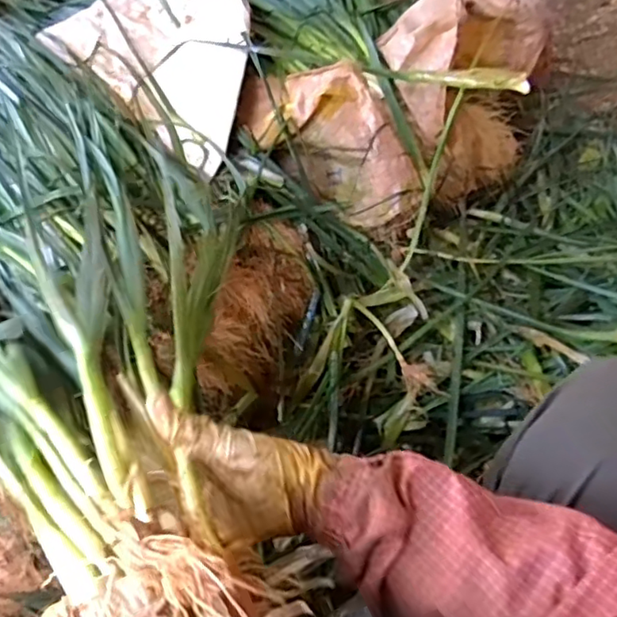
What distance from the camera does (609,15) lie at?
1.364m

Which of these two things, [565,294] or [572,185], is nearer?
[565,294]

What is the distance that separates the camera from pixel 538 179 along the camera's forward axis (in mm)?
1065

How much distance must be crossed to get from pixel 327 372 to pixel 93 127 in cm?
45.7

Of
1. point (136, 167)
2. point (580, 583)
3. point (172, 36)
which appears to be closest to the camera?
point (580, 583)

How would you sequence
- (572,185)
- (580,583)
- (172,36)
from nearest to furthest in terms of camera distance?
(580,583)
(172,36)
(572,185)

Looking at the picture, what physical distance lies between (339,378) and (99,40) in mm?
650

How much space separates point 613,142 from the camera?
113.6 cm

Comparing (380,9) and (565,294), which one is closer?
(565,294)

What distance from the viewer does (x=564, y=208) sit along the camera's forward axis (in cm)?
102.2

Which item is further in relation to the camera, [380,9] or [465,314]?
[380,9]

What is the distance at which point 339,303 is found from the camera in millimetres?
812

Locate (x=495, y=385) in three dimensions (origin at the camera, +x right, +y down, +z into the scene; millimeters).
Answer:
(237, 101, 806)

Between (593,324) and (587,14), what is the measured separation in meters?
0.908

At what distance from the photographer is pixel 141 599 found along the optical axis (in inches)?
11.05

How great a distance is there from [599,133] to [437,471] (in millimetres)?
974

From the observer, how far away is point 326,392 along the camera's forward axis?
0.778m

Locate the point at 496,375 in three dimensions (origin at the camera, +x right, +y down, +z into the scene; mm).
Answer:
(238, 87, 804)

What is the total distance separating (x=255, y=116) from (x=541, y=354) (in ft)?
1.615

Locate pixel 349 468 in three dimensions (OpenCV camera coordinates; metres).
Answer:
(0.024, 0.103, 0.385)

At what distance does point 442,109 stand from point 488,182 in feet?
0.711

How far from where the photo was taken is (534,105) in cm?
118.0

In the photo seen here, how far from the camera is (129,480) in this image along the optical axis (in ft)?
1.125
